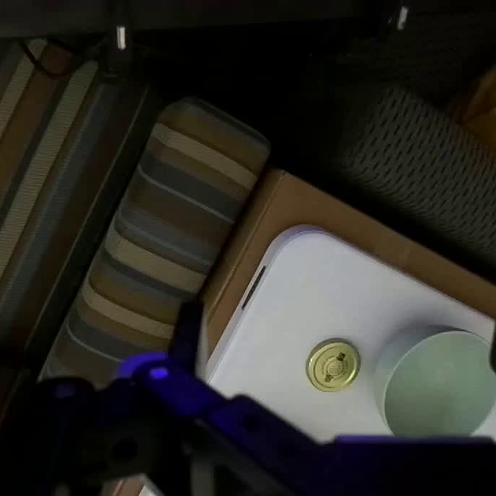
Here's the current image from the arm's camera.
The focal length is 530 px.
### I'm wondering how far the green bowl at (441, 385) is from the lid at (334, 365).
about 144 mm

### Would the lid make it through a 100 mm-wide passage?
yep

